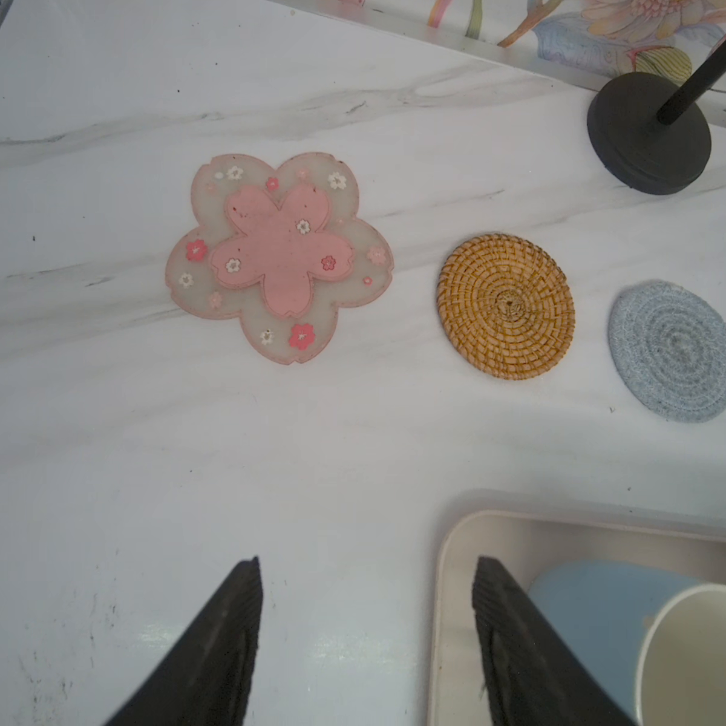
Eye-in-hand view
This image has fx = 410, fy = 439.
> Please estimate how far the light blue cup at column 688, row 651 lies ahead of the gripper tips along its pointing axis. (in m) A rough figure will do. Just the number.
0.06
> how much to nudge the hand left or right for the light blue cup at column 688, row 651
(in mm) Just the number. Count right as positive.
+167
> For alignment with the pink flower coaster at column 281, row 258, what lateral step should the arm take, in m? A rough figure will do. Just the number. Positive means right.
-0.06
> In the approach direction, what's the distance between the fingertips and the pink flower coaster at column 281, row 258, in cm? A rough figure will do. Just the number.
22
